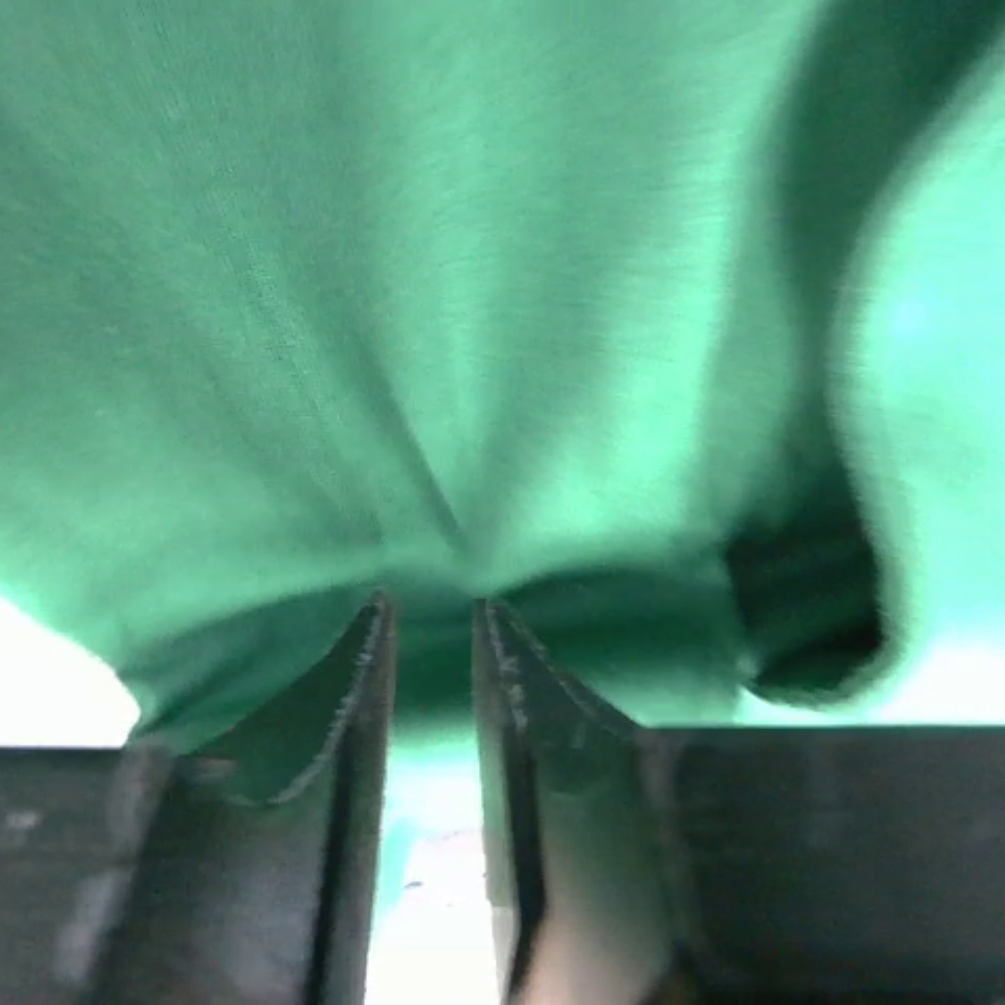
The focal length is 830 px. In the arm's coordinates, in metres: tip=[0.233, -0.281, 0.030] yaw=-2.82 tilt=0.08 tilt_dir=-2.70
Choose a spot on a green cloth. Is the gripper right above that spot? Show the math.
Green cloth: pixel (229, 315)
Going straight down, the gripper lands at: (432, 547)
Error right in the picture ≈ -0.027 m
Error up in the picture ≈ 0.058 m
Picture right, in the arm's axes = (cos(yaw), sin(yaw)) = (cos(-2.82), sin(-2.82)) = (-0.949, -0.316)
Picture up, in the arm's axes = (-sin(yaw), cos(yaw)) = (0.316, -0.949)
Move = error right · picture right + error up · picture up = -0.027 · (-0.949, -0.316) + 0.058 · (0.316, -0.949) = (0.044, -0.047) m
New position = tip + move = (0.233, -0.281) + (0.044, -0.047) = (0.277, -0.328) m
Distance to move = √(0.044² + (-0.047)²) = 0.064 m
Lined up (within 0.02 m)? 0.064 ≥ 0.02, so no
